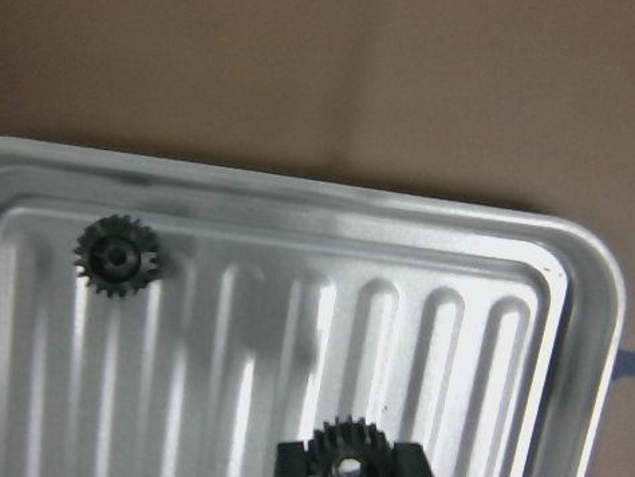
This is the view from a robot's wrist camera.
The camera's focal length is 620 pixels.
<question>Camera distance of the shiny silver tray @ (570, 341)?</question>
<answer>about 0.19 metres</answer>
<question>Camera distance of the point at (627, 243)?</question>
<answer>about 0.19 metres</answer>
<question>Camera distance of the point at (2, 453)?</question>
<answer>about 0.18 metres</answer>
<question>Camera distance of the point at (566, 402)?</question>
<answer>about 0.19 metres</answer>
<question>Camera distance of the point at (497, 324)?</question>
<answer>about 0.19 metres</answer>
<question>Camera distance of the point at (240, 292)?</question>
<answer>about 0.18 metres</answer>
